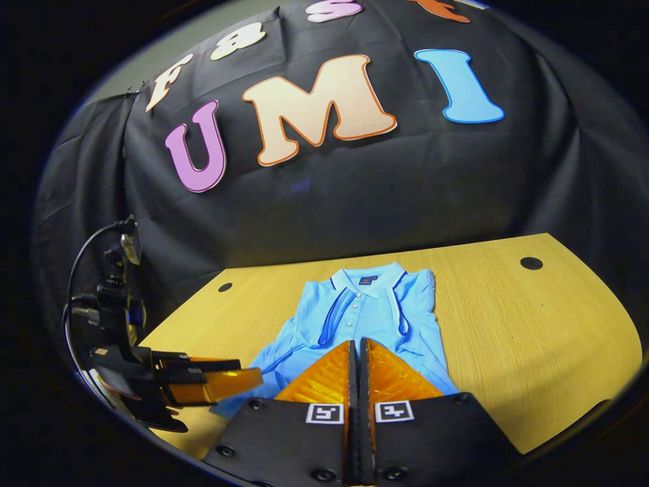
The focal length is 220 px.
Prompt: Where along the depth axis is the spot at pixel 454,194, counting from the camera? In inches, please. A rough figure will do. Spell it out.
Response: Seventeen inches.

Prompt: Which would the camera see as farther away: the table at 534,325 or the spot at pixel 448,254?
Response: The spot at pixel 448,254.

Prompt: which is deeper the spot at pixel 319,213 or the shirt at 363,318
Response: The spot at pixel 319,213.

